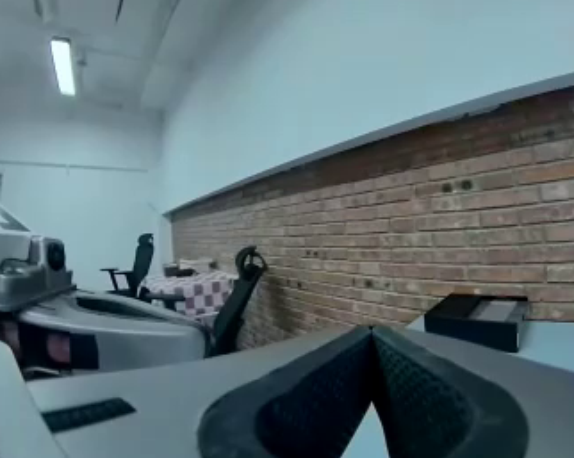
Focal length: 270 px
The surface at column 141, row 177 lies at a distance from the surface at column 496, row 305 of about 4.75 m.
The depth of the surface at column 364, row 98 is 0.88 m.
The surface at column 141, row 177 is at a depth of 4.23 m.
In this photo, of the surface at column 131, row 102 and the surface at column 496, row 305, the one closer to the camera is the surface at column 496, row 305.
